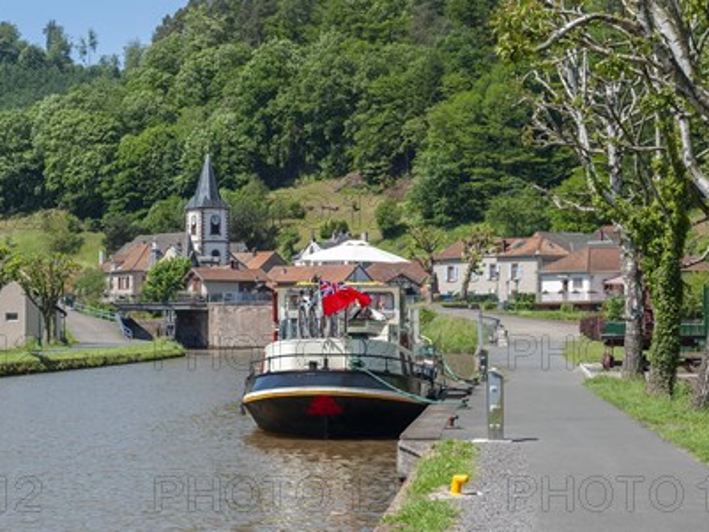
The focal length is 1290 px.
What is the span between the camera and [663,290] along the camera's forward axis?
103ft

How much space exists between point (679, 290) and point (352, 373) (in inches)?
332

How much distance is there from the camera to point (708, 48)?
1683 inches

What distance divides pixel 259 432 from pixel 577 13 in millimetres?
17689

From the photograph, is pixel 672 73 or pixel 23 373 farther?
pixel 23 373

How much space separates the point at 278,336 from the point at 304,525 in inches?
648

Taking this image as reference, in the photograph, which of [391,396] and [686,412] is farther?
[391,396]

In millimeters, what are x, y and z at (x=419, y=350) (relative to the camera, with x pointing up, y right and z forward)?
(-2795, 2153, 42478)

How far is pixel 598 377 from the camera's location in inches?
1551

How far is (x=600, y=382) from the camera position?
3718 cm

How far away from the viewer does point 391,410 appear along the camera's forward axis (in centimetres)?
3364

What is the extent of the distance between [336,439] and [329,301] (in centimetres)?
404

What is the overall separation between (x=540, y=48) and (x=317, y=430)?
17.5m

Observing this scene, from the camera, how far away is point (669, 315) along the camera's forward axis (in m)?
31.7

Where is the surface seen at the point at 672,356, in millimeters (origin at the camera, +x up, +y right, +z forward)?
(-2209, 7795, 31733)

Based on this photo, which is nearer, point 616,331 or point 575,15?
point 575,15

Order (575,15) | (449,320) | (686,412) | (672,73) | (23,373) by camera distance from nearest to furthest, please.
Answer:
(672,73) → (575,15) → (686,412) → (23,373) → (449,320)

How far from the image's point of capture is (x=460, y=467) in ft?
66.2

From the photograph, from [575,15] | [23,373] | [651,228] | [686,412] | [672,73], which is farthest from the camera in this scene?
[23,373]

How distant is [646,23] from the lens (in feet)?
64.7

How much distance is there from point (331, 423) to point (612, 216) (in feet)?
29.7

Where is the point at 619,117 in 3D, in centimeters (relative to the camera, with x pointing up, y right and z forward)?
(384, 686, 3345)

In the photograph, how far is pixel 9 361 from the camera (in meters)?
64.0
